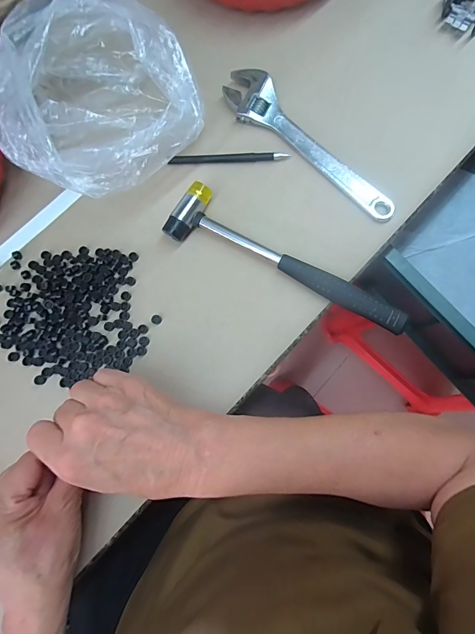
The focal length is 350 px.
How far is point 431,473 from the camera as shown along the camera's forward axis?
26.3cm

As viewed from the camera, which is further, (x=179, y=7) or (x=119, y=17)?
(x=179, y=7)

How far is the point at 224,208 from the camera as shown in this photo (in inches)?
14.33

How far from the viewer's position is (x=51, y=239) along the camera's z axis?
38.1cm

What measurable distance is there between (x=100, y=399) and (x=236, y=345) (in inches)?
4.94

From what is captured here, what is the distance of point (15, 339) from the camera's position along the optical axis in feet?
1.20

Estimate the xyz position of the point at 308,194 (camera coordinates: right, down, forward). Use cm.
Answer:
(7.6, -13.2, 35.4)

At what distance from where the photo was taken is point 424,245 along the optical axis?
0.56m

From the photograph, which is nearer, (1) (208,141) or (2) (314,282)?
(2) (314,282)

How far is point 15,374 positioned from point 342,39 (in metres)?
0.53

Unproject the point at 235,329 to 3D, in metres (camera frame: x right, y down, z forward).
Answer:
(-0.001, 0.010, 0.343)

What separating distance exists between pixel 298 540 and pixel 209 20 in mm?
563

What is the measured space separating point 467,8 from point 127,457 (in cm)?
57.5

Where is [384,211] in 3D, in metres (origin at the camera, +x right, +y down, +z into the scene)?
(0.151, -0.109, 0.337)

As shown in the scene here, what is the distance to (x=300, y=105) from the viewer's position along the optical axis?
38.6 centimetres

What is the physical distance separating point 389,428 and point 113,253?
0.30m

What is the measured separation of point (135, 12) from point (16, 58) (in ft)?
0.40

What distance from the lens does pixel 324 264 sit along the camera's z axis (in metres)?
0.34

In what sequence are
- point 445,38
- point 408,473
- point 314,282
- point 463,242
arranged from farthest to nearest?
point 463,242 > point 445,38 > point 314,282 > point 408,473

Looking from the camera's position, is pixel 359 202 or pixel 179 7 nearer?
pixel 359 202

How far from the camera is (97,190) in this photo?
1.103ft

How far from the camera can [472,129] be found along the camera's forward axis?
34.5 centimetres

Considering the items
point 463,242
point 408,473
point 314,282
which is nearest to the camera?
point 408,473
